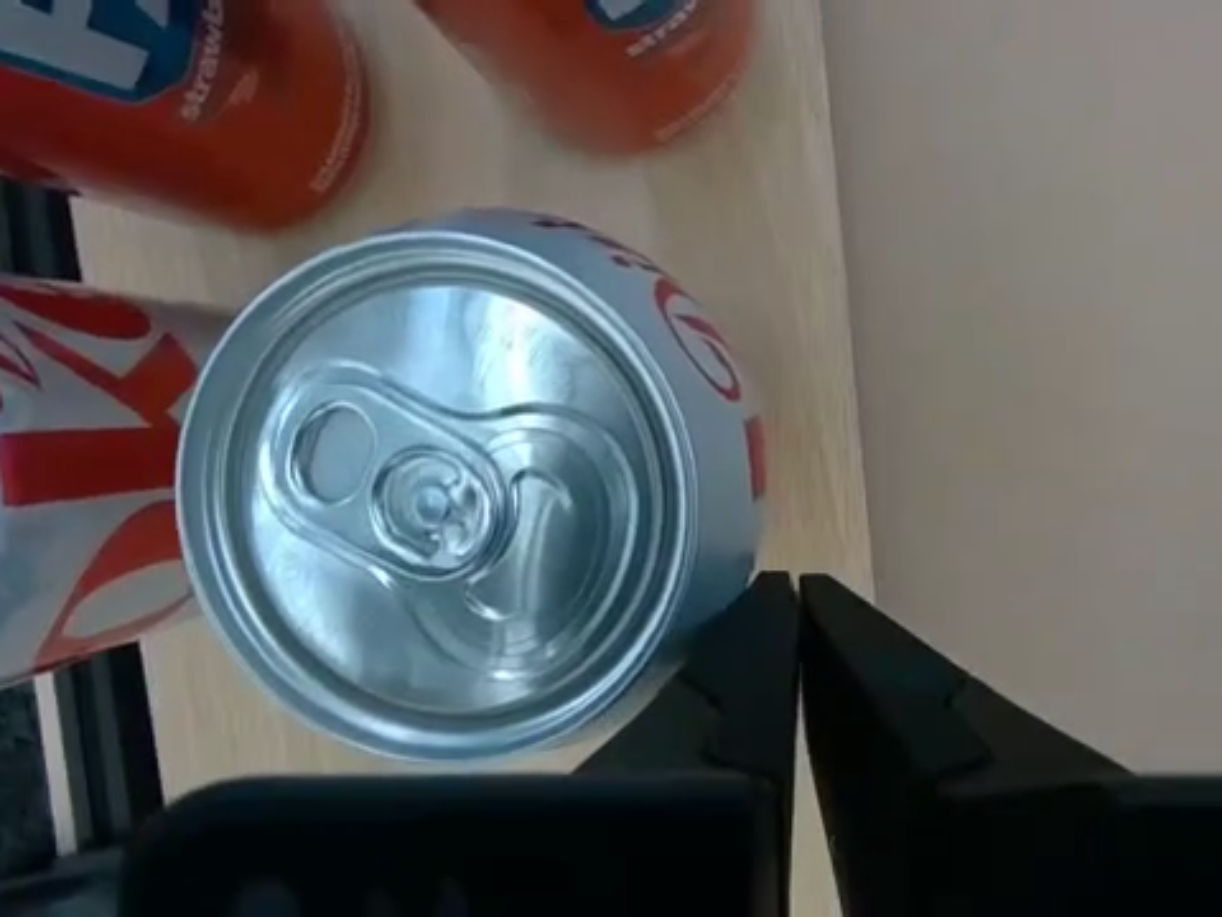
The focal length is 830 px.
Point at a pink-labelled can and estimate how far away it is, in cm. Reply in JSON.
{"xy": [42, 368], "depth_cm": 11.3}
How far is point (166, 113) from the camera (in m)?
0.142
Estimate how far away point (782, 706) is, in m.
0.069
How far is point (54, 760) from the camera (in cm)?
25.7
